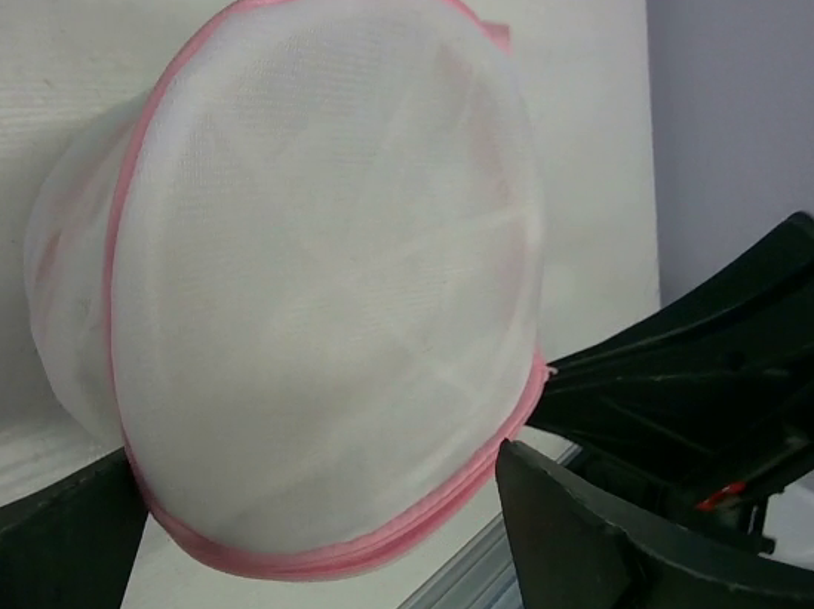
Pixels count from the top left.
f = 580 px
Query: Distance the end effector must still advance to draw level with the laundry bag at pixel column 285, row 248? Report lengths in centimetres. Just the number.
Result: 2.4
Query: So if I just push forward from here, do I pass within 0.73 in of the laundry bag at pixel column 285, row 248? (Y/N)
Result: N
